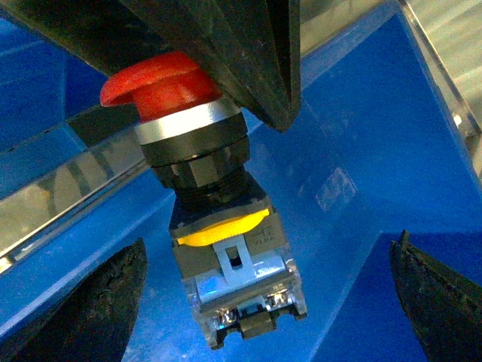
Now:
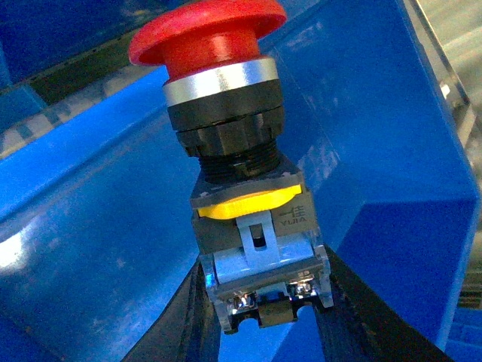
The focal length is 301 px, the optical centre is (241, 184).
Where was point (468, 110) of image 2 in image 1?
[479, 140]
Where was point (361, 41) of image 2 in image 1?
[379, 82]
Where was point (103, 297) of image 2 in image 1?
[137, 325]
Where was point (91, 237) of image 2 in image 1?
hidden
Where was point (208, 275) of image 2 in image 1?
on the gripper
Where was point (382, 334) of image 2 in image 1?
on the gripper
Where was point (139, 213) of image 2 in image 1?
hidden
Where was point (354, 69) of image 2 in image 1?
[372, 107]
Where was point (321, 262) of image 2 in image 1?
on the gripper
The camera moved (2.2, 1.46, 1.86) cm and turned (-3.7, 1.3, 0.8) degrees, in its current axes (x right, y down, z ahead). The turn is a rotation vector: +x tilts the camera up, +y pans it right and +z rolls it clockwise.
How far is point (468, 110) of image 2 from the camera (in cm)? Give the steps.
Match in image 1: (479, 140)
Lens distortion: small
With the camera's turn undone = (479, 140) rotated by (3.7, -1.3, -0.8) degrees = (470, 118)
Disparity in y = 118 − 110 = 8 px, too small to triangulate
Depth ≈ 76.1 cm
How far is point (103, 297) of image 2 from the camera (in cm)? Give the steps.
Match in image 1: (137, 325)
Lens distortion: small
With the camera's turn undone = (137, 325) rotated by (3.7, -1.3, -0.8) degrees = (134, 304)
Disparity in x = 134 − 103 = 31 px
Pixels from centre = 134 − 241 = -107 px
Depth = (focal length × move right − pixels from centre × move ahead) / disparity = (301 × 2.2 − (-107) × 1.86) / 31 = (662.2 − (-199.02)) / 31 = 861.22 / 31 = 27.8 cm
